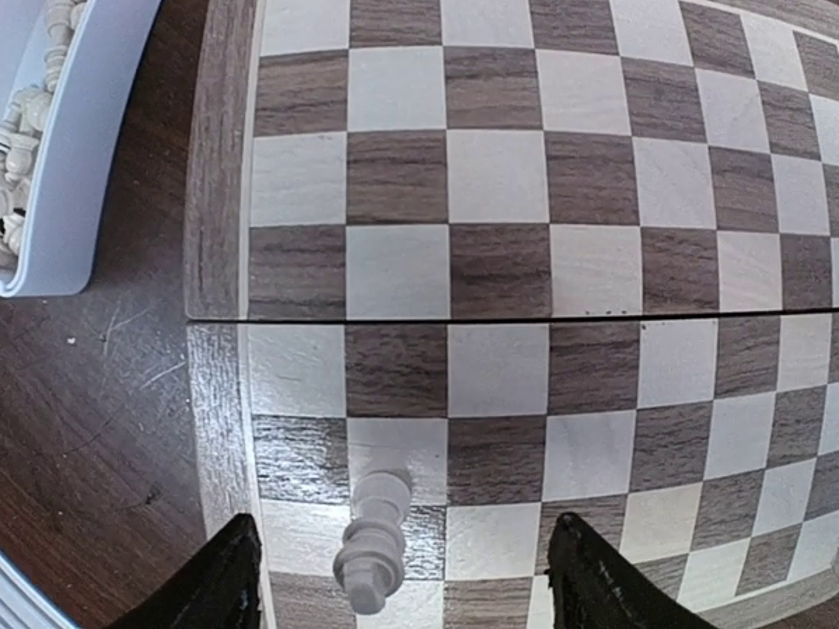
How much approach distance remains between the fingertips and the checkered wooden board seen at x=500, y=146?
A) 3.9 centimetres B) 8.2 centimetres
B)
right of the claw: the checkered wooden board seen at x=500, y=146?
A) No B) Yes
B)
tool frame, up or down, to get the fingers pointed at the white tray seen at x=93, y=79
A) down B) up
B)
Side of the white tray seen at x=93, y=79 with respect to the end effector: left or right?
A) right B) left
B)
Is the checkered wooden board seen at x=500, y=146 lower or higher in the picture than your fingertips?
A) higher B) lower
A)
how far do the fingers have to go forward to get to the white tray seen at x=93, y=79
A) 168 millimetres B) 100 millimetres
B)
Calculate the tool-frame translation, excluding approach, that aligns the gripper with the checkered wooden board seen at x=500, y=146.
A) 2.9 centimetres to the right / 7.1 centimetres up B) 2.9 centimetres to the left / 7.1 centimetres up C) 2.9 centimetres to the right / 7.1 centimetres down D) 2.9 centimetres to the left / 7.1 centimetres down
A)
